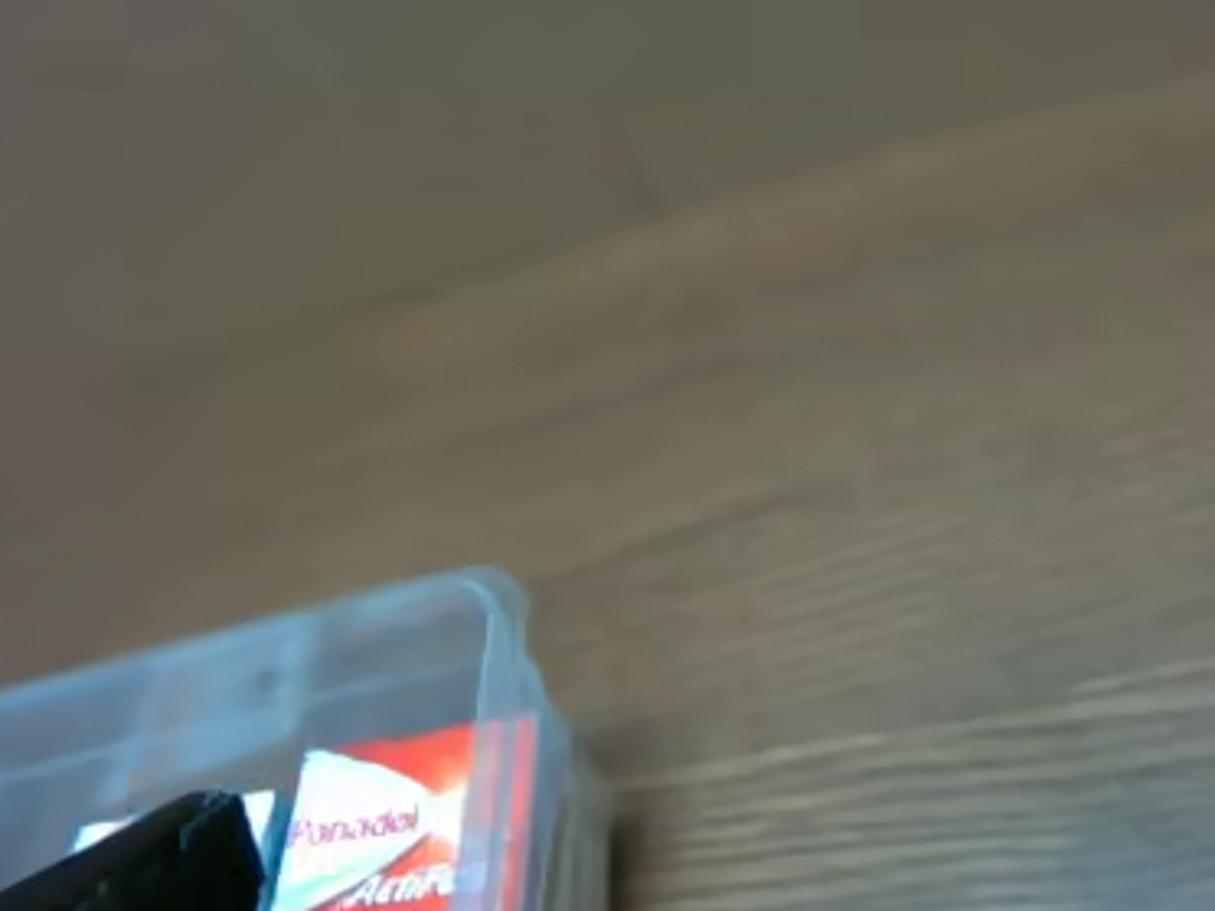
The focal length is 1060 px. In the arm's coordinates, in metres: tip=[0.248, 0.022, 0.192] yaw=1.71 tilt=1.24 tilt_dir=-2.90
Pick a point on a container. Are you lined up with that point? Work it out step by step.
Container: at (357, 703)
Going straight down, the gripper lands: below the image
Offset right in the image ≈ -0.172 m
Offset up in the image ≈ 0.139 m
Image right, in the arm's axes = (cos(yaw), sin(yaw)) = (cos(1.71), sin(1.71)) = (-0.139, 0.990)
Image up, in the arm's axes = (-sin(yaw), cos(yaw)) = (-0.990, -0.139)
Move = offset right × image right + offset up × image up = -0.172 × (-0.139, 0.990) + 0.139 × (-0.990, -0.139) = (-0.114, -0.190) m
New position = tip + move = (0.248, 0.022) + (-0.114, -0.190) = (0.134, -0.168) m
Length of the move = √((-0.114)² + (-0.190)²) = 0.222 m
Lined up (within 0.02 m)? 0.222 ≥ 0.02, so no
